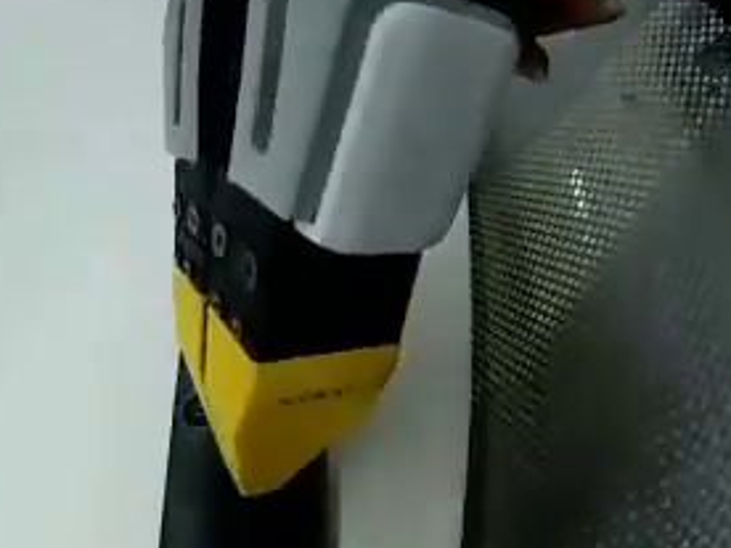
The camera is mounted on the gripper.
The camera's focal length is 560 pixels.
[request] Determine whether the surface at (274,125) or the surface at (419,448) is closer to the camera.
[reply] the surface at (274,125)
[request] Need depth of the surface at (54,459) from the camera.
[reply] around 13.0 centimeters
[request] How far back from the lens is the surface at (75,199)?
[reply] around 19.1 centimeters
